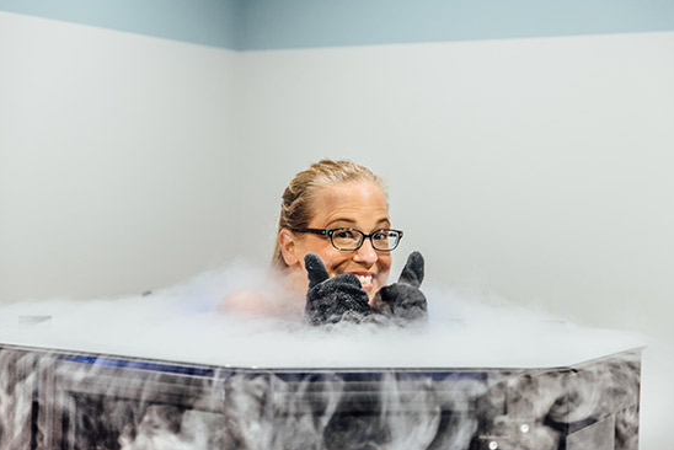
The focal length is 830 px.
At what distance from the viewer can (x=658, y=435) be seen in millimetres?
2836

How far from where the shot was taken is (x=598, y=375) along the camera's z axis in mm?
1734

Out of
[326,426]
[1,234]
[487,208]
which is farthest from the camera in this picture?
[487,208]

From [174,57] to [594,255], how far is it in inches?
69.8

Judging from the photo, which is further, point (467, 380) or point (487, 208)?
point (487, 208)

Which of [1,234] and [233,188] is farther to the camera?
[233,188]

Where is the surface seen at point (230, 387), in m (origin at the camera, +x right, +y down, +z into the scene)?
(-0.19, 0.30, 1.52)

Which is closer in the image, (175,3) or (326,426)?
(326,426)

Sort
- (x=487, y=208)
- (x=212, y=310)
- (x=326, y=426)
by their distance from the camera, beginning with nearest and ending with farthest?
1. (x=326, y=426)
2. (x=212, y=310)
3. (x=487, y=208)

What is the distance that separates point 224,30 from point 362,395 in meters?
2.32

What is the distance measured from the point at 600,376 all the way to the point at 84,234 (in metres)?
1.87

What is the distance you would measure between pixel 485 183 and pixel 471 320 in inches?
45.5

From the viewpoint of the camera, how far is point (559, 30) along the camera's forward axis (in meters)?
2.98

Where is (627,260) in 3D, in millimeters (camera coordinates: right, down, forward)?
(1026, 124, 2914)

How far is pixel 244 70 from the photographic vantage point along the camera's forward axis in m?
3.57

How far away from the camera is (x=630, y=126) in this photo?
2886mm

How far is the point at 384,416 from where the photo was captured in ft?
5.13

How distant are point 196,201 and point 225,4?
2.78ft

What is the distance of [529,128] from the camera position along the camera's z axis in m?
3.02

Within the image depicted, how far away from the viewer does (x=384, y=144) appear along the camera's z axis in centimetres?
330

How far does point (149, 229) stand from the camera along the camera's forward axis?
319 centimetres

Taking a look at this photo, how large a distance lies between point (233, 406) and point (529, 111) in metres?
1.90

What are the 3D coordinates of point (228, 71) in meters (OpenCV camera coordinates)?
(-0.46, -0.65, 3.53)
